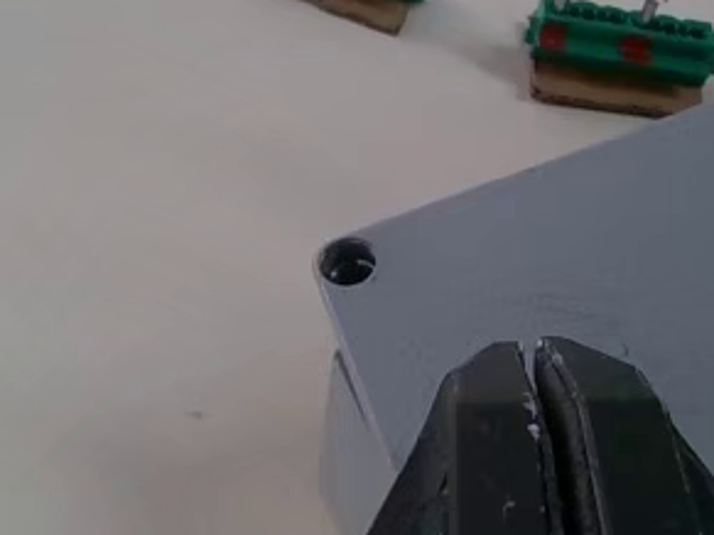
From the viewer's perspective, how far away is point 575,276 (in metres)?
0.125

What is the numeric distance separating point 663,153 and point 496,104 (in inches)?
3.89

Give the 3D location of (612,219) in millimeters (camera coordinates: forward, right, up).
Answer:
(129, 35, 7)

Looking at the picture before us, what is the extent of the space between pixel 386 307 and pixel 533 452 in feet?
0.180

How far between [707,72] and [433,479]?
18.7 cm

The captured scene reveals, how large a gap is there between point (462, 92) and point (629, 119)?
0.042 metres

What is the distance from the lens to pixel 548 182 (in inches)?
5.26

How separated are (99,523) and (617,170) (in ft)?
0.329

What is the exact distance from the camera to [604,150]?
13.5 cm

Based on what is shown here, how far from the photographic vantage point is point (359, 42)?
23.4 centimetres

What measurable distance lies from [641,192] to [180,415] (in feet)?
0.295

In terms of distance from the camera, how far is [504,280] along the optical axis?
12.5 centimetres

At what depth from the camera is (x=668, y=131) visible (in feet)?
0.447

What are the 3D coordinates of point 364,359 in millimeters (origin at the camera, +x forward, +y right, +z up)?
(121, 1, -11)

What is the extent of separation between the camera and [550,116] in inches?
9.05

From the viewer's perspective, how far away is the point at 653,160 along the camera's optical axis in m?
0.134

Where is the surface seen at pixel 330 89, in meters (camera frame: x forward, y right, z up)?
(0.225, -0.006, 0.041)

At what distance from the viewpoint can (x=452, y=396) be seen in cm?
8.0

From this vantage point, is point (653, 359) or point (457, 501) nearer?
point (457, 501)
